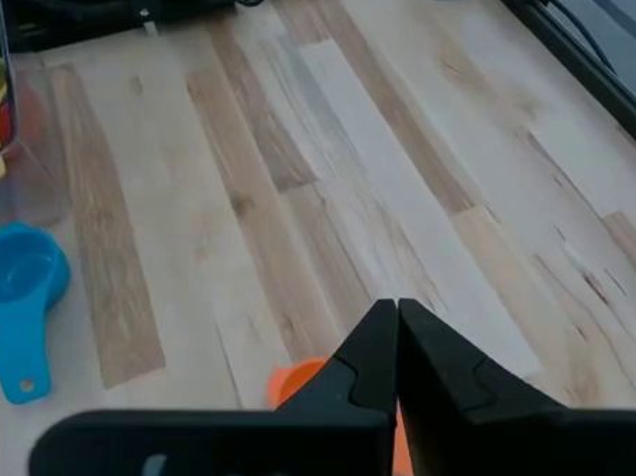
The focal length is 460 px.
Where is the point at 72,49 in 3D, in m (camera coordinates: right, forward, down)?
(-0.279, 0.540, -0.215)

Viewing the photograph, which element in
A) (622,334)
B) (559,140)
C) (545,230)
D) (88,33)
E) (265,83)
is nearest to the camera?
(622,334)

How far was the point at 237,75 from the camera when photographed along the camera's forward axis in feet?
1.671

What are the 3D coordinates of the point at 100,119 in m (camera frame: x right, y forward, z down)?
(-0.222, 0.485, -0.123)

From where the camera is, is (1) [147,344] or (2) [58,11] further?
(2) [58,11]

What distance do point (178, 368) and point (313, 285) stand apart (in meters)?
0.122

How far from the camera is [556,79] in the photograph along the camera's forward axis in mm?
489

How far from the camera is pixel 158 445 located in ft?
0.115

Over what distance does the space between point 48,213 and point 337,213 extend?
26.2 cm

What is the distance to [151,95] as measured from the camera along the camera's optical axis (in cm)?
49.9

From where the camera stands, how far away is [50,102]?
500 millimetres

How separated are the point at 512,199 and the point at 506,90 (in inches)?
5.76

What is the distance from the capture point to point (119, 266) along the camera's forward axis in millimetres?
398

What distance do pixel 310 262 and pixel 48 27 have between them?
1.368ft

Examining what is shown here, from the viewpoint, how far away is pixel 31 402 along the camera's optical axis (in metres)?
0.345

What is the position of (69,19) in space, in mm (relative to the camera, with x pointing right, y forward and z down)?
(-277, 531, -246)

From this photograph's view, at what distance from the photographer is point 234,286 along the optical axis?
38.3 centimetres

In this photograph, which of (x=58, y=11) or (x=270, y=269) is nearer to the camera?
(x=270, y=269)

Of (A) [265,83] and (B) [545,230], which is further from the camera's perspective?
(A) [265,83]

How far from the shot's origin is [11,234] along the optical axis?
380 mm

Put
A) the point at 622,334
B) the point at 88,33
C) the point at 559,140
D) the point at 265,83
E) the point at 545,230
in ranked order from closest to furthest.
1. the point at 622,334
2. the point at 545,230
3. the point at 559,140
4. the point at 265,83
5. the point at 88,33

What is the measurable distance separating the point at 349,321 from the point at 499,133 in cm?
25.5

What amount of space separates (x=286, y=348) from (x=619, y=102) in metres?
0.419
